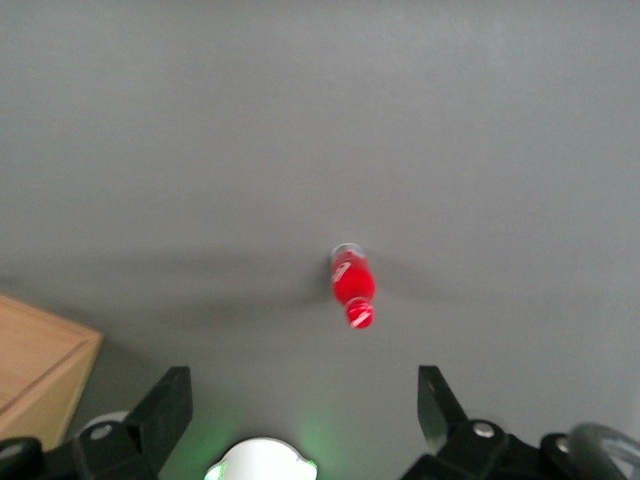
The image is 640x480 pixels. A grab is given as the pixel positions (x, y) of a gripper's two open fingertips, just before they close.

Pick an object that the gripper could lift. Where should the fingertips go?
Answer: [[332, 303], [376, 290]]

